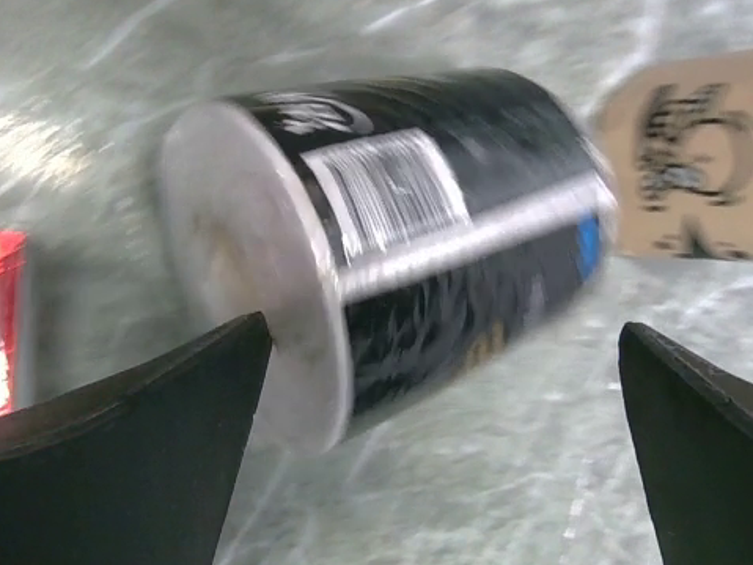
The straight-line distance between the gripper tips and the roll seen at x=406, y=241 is 24 millimeters.
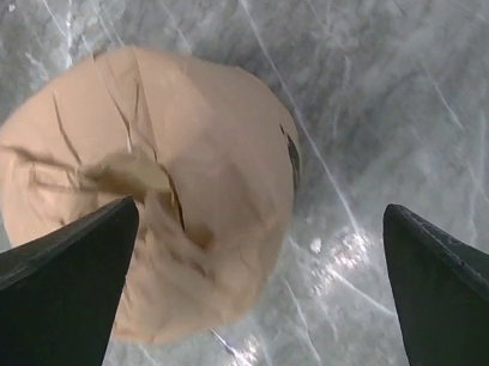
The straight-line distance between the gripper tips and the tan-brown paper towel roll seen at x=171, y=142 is 36 millimeters.
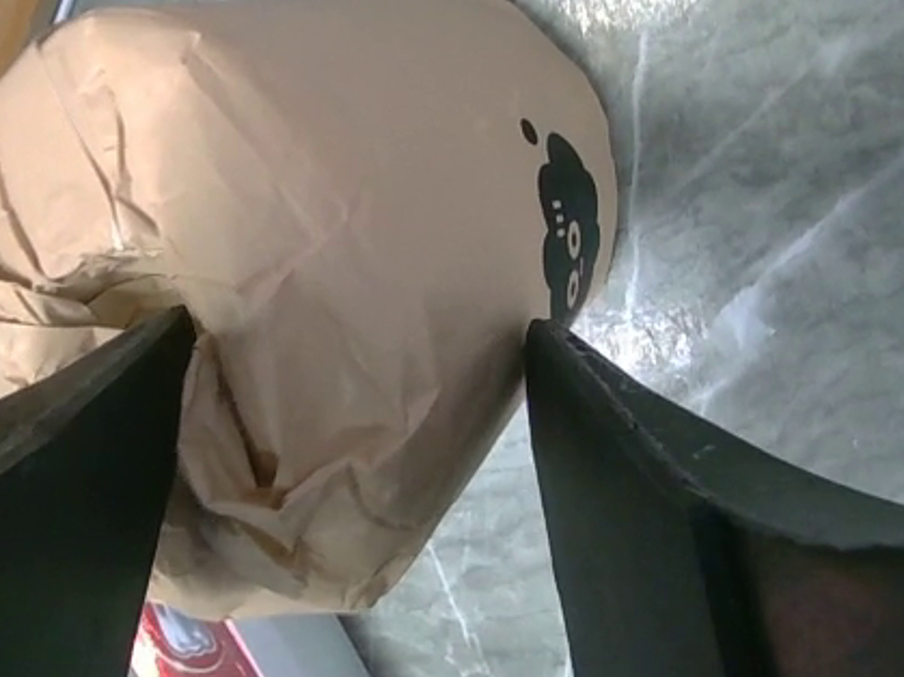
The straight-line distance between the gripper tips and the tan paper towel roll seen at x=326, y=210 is 36 millimeters.
